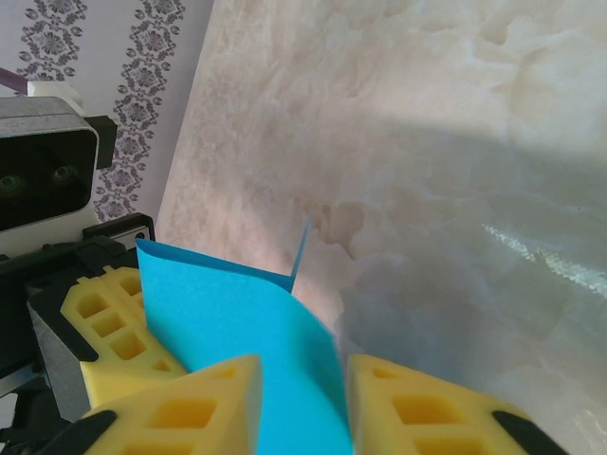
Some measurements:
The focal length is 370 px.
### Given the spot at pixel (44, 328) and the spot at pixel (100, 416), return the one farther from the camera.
The spot at pixel (44, 328).

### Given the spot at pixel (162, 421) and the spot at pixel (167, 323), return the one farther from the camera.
The spot at pixel (167, 323).

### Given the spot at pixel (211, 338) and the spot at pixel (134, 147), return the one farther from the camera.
The spot at pixel (134, 147).

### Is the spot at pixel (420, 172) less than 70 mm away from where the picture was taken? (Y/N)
N.

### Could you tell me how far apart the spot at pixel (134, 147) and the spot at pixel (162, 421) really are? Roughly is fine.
659 mm.

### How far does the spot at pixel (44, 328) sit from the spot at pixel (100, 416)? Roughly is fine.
88 mm.

